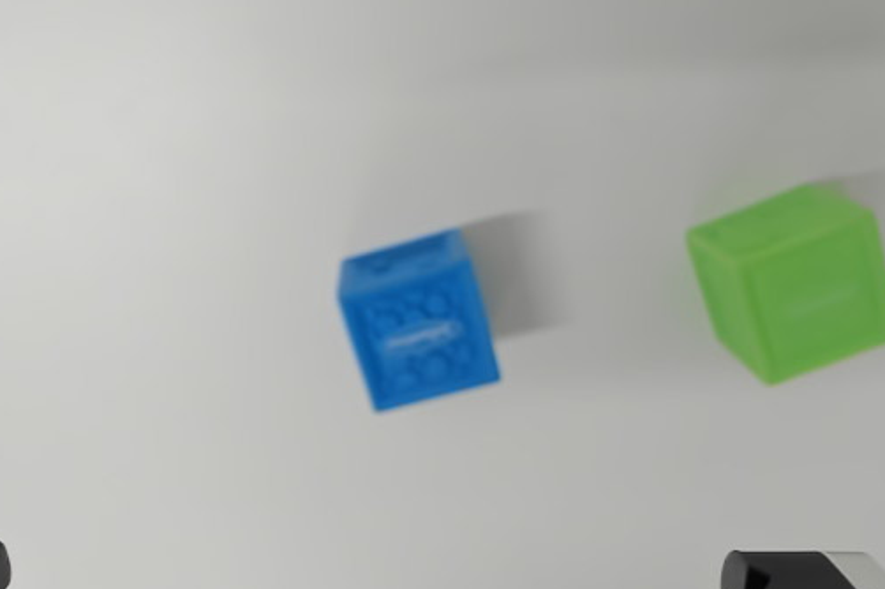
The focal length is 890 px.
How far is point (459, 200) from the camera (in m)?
0.38
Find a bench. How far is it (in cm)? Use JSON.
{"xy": [89, 173], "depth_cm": 38.1}
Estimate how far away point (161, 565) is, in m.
0.45
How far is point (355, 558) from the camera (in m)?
0.44
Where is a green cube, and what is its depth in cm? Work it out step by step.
Location: (792, 283)
Endpoints: (709, 314), (883, 248)
Size in the image = √((883 - 709)² + (314 - 248)²) = 186 px
Actual size ≈ 7.3 cm
Depth = focal length × actual size / size in the image = 890 × 7.3 / 186 = 34.9 cm
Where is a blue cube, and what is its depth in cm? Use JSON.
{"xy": [418, 325], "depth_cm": 35.0}
